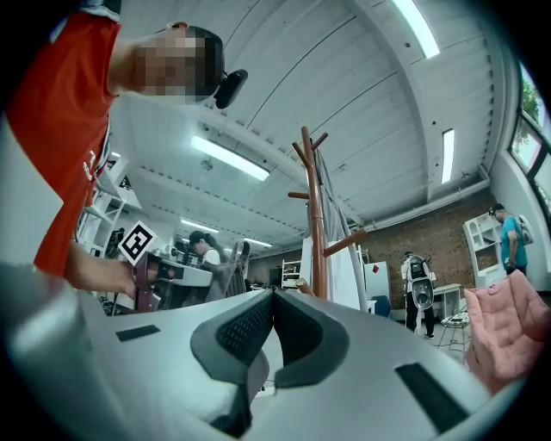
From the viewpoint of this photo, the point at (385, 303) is 5.4 ft away.
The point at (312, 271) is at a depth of 0.9 ft.
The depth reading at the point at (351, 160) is 6.1 ft.
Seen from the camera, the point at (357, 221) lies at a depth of 10.8 ft.
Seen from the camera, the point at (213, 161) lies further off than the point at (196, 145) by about 2.2 ft.
